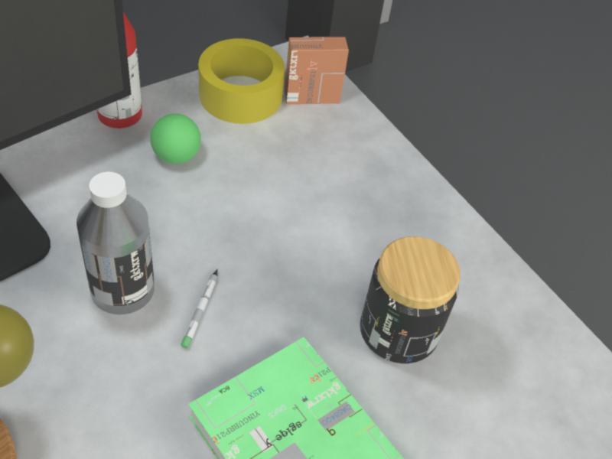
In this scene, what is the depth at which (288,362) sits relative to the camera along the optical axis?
28.55 inches

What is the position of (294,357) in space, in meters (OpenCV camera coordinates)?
(-0.010, 0.118, 0.729)

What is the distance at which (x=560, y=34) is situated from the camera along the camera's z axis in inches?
98.14

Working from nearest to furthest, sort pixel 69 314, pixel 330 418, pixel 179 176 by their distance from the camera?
1. pixel 330 418
2. pixel 69 314
3. pixel 179 176

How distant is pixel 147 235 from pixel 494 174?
4.906 feet

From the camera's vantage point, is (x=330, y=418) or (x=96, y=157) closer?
(x=330, y=418)

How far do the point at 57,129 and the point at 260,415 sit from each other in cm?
44.3

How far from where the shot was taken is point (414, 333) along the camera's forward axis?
71.7 cm

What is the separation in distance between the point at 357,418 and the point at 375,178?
1.050 feet

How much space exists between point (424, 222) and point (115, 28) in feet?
1.267

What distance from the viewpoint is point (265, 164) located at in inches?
36.19

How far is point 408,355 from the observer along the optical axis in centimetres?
74.6

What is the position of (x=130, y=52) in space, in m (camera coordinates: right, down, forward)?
(-0.192, -0.194, 0.865)

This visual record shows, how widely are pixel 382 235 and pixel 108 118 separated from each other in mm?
349

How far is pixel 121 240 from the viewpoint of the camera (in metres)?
0.690

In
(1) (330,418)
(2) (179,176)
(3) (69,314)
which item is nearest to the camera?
(1) (330,418)

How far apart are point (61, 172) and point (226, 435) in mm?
377

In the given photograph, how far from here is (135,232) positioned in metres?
0.697

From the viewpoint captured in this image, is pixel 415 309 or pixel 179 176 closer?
pixel 415 309

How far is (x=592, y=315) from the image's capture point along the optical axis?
5.900 ft

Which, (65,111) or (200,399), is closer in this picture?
(200,399)

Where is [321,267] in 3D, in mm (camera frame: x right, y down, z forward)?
(16, 40, 830)

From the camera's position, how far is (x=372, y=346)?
75.8 centimetres
